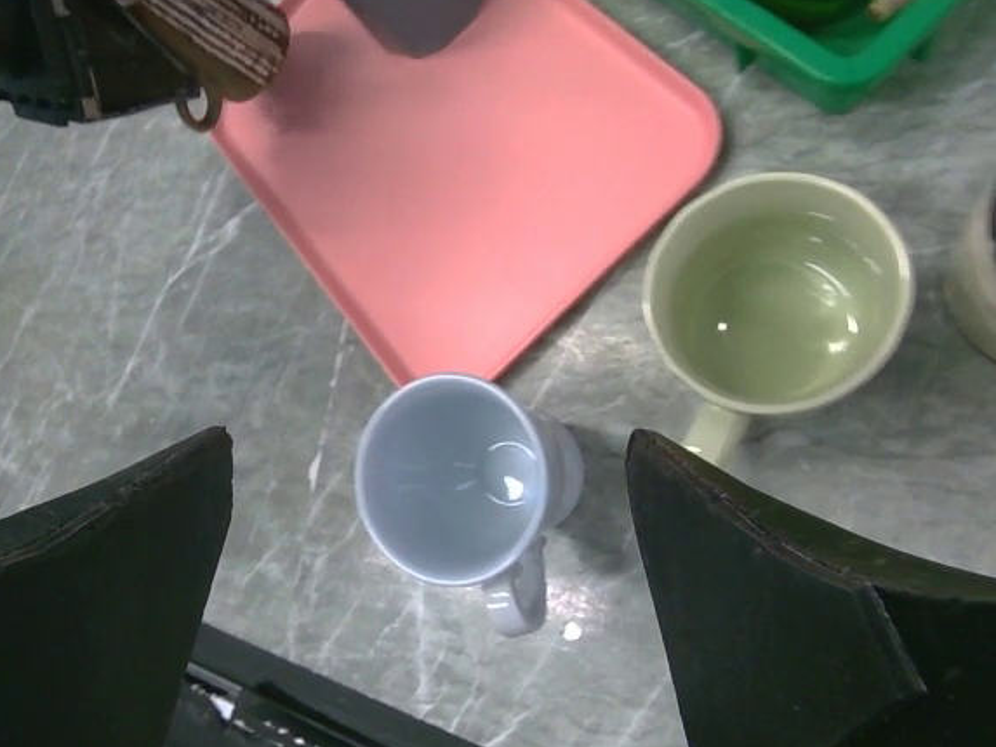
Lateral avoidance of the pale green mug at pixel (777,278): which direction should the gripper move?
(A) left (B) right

(A) left

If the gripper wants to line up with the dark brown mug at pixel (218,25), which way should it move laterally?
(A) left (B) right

(A) left

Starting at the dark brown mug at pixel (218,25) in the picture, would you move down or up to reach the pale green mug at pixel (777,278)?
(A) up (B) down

(B) down

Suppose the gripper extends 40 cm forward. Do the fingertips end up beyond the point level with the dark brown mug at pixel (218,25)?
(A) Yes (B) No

(A) Yes

